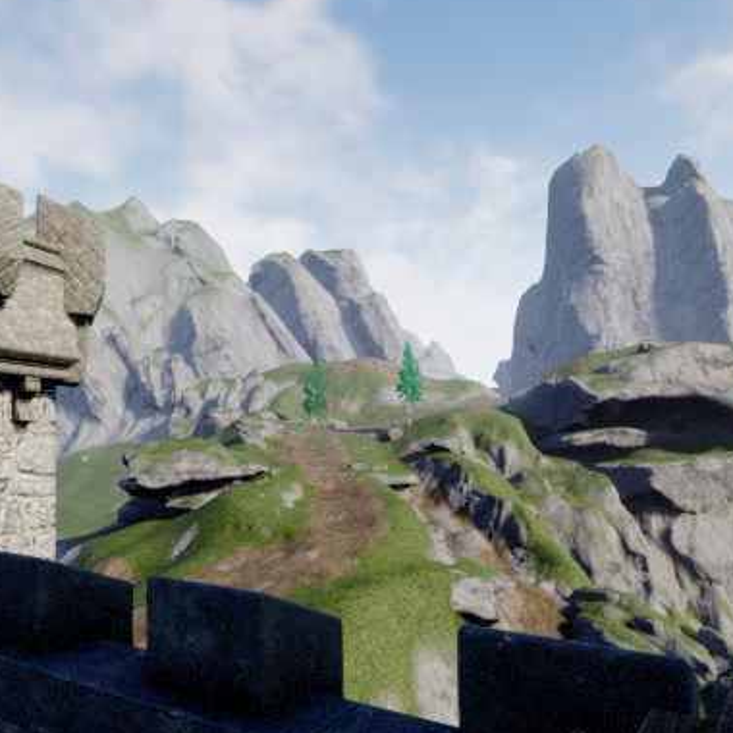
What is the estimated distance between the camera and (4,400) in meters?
11.3

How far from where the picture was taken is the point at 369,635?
31475 millimetres

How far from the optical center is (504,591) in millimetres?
36939

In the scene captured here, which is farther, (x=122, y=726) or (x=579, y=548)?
(x=579, y=548)

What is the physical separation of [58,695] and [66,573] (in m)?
1.37

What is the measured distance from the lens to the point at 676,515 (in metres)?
66.5

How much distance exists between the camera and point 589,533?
188 feet

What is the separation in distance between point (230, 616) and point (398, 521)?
42070 millimetres

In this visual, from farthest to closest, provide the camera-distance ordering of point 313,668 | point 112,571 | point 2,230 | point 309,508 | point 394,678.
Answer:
point 309,508, point 112,571, point 394,678, point 2,230, point 313,668

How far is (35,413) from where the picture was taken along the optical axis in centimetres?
1193

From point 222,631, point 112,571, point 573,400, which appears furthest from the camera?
point 573,400

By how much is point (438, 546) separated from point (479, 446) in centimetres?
2617

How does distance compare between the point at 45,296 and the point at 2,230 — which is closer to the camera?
the point at 2,230

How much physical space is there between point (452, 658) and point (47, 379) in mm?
29010

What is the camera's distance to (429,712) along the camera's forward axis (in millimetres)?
30157

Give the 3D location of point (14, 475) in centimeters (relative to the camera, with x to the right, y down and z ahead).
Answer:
(-662, 209, 1133)

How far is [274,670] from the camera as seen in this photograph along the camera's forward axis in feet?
15.7

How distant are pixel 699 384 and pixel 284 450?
154ft

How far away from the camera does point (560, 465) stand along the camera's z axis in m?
67.7

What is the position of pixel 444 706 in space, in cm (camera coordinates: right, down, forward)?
(415, 1810, 3093)

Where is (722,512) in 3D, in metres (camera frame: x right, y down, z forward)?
(38.38, 15.99, 65.78)

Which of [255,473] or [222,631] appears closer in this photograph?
[222,631]

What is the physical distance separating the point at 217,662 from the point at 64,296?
951 cm
